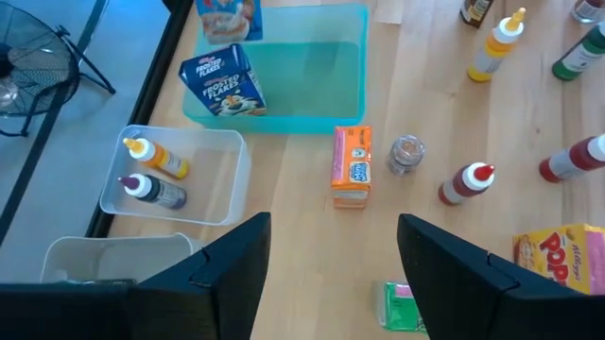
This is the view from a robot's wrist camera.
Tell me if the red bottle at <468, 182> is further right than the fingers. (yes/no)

yes

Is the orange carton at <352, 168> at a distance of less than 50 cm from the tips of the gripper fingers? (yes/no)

yes

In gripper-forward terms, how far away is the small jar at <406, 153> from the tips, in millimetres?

266 mm or so.

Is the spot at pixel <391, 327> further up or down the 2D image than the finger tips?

In the 2D image, the spot at pixel <391, 327> appears further down.

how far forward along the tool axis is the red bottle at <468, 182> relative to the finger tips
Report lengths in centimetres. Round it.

Estimated 21 cm.

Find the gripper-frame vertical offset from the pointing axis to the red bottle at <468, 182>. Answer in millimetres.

It's 66 mm down.

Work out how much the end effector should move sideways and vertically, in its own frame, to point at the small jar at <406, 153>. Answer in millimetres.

You'd move 114 mm right and 51 mm down.

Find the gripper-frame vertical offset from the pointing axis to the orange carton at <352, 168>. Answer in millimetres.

Move the gripper 47 mm down.

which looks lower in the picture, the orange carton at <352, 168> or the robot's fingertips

The robot's fingertips are lower in the picture.

